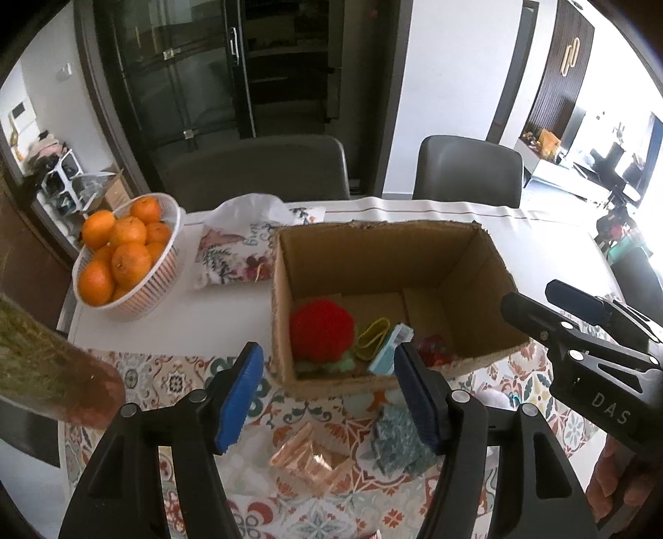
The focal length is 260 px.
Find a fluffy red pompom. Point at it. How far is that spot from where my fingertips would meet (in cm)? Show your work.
Where the fingertips would meet: at (328, 348), depth ≈ 13.1 cm
Fluffy red pompom: at (321, 328), depth ≈ 26.7 cm
Ahead = object depth − fingertip depth = 26.7 − 13.1 = 13.6 cm
Right of the fingertips ≈ -0.7 cm
Down from the fingertips ≈ 1.5 cm
Total distance = √(ahead² + right² + down²) = √(13.6² + (-0.7)² + 1.5²) = 13.7 cm
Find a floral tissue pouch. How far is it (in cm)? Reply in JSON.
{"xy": [226, 259], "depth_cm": 34.3}
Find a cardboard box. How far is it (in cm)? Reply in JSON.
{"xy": [440, 277], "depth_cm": 34.4}
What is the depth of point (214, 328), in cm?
34.1
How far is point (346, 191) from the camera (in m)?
0.482
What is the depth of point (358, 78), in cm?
104.1
